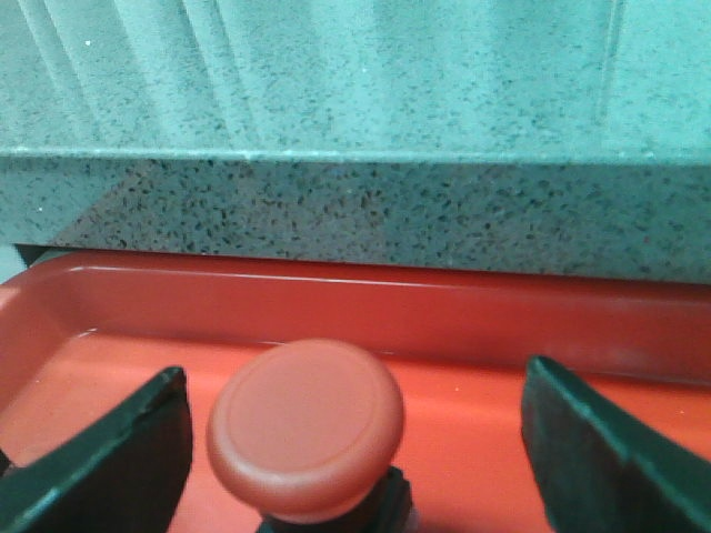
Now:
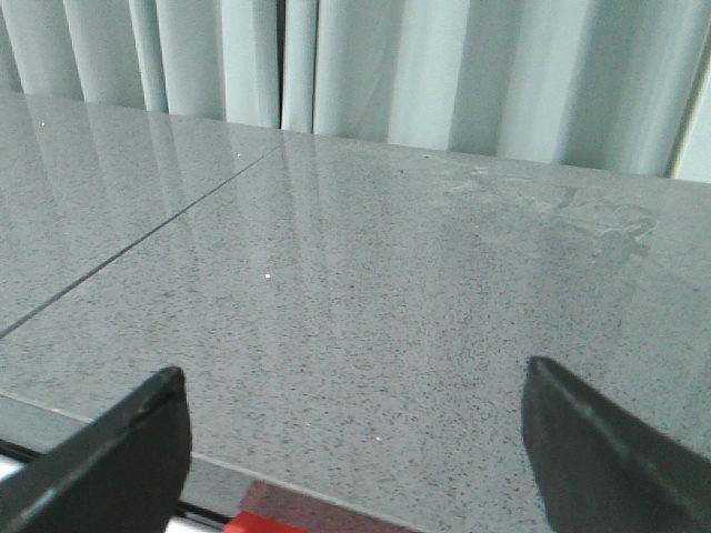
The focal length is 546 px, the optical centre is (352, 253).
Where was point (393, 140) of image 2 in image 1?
out of view
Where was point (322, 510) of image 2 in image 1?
[86, 179]
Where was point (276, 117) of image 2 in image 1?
out of view
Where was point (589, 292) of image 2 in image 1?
out of view
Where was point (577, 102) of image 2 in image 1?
out of view
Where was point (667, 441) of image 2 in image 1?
on the gripper
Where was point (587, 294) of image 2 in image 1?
out of view
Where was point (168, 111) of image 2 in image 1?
out of view
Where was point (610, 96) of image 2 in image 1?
out of view
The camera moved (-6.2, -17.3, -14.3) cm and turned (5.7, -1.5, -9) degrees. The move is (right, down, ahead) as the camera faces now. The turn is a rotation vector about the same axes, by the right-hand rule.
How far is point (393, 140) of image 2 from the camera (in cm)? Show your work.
In image 1: out of view, so can't triangulate
Depth ~ 91.9 cm
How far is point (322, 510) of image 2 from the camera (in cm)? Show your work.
In image 1: (86, 179)
Lens distortion: small
Without the rotation = (86, 179) rotated by (-5.7, 1.5, 9) degrees = (117, 196)
Shift in y = 196 - 510 = -314 px
Pixels from centre = 196 - 253 = -57 px
Depth = (focal length * move down - pixels from centre * move ahead) / shift = (546 * (-17.3) - (-57) * (-14.3)) / (-314) = (-9445.8 - 815.1) / (-314) = -10260.9 / (-314) = 32.7 cm
